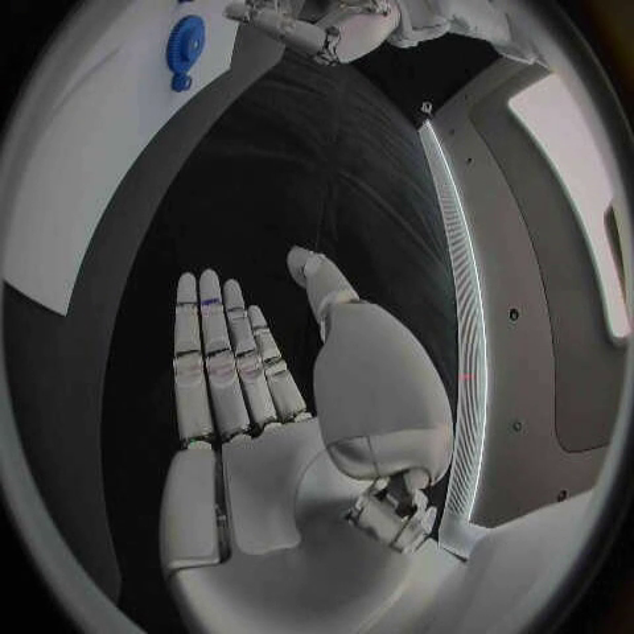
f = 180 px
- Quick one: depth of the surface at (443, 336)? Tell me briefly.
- The surface at (443, 336) sits 918 millimeters from the camera.
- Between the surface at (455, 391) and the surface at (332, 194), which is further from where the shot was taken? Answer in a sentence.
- When the surface at (332, 194) and the surface at (455, 391) are compared by camera distance, the farther is the surface at (455, 391).
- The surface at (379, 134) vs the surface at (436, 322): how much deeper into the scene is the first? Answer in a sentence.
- The distance from the camera to the surface at (379, 134) exceeds that to the surface at (436, 322) by 173 millimeters.
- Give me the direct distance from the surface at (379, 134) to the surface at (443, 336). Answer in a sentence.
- A straight line from the surface at (379, 134) to the surface at (443, 336) would be 1297 millimeters long.
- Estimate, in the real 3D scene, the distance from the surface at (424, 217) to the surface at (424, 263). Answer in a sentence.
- The 3D distance between the surface at (424, 217) and the surface at (424, 263) comes to 346 millimeters.
